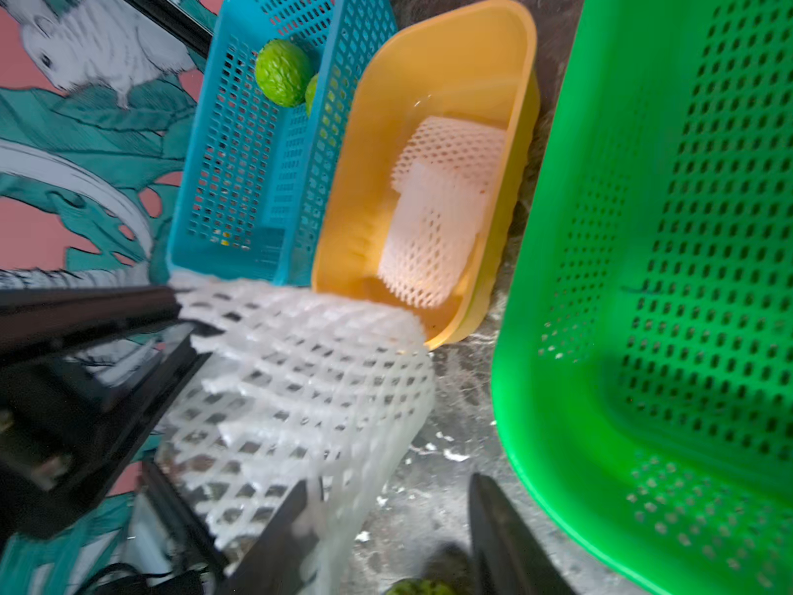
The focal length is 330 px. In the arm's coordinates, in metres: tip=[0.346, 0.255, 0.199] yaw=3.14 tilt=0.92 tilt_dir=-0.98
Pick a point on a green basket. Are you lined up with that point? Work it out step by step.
Green basket: at (681, 379)
Where the gripper would land if lowered vertically: (498, 456)
Offset right in the image ≈ 0.080 m
Offset up in the image ≈ 0.037 m
Image right, in the arm's axes = (cos(yaw), sin(yaw)) = (cos(3.14), sin(3.14)) = (-1.000, 0.002)
Image up, in the arm's axes = (-sin(yaw), cos(yaw)) = (-0.002, -1.000)
Move = offset right · image right + offset up · image up = 0.080 · (-1.000, 0.002) + 0.037 · (-0.002, -1.000) = (-0.080, -0.037) m
Target = tip + move = (0.346, 0.255) + (-0.080, -0.037) = (0.266, 0.218) m
Length of the move = √((-0.080)² + (-0.037)²) = 0.088 m
Lined up (within 0.02 m)? 0.088 ≥ 0.02, so no
